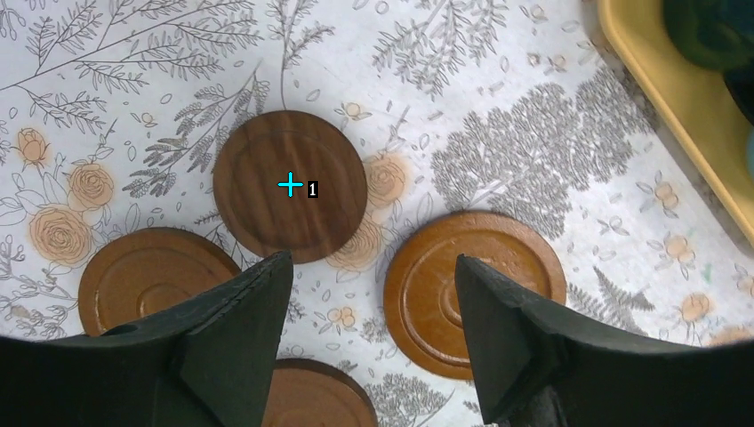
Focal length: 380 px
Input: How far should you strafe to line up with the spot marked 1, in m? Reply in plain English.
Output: 0.049 m to the left, roughly.
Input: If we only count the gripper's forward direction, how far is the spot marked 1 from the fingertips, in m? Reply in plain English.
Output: About 0.075 m, forward only.
